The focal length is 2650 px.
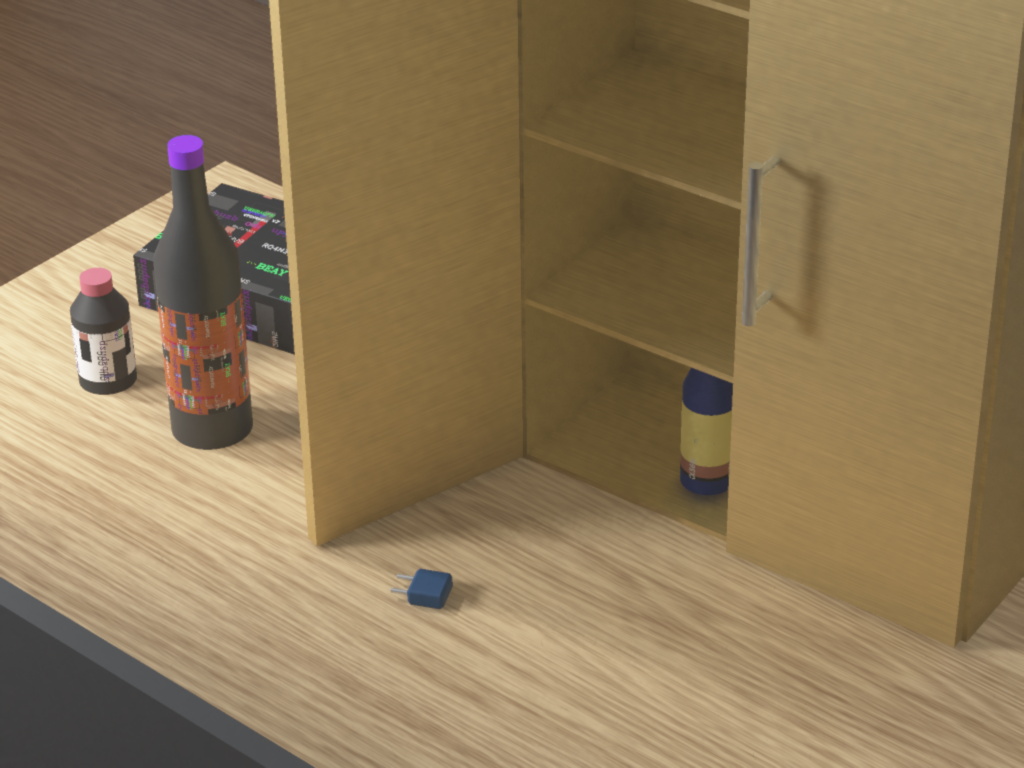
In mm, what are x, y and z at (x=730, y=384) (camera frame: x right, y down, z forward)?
(190, 0, 2298)

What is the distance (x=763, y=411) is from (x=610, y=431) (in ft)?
0.904

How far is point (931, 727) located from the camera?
83.19 inches

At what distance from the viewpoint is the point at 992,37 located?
1.875 meters

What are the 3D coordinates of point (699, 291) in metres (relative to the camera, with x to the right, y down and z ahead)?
(0.164, -0.081, 2.314)

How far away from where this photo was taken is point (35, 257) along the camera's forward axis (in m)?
3.906

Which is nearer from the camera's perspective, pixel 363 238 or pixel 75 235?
pixel 363 238

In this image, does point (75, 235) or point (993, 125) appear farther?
point (75, 235)

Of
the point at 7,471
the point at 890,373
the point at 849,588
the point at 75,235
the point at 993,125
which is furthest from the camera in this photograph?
the point at 75,235

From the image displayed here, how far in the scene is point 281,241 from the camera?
2.605 meters

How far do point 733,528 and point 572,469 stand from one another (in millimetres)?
183

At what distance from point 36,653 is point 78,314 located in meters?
0.682

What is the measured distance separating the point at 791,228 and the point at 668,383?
446 millimetres

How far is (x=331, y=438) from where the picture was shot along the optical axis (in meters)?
2.254

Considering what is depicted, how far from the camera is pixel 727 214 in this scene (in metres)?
2.352

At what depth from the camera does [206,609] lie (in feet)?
7.359

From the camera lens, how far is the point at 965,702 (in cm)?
213.6
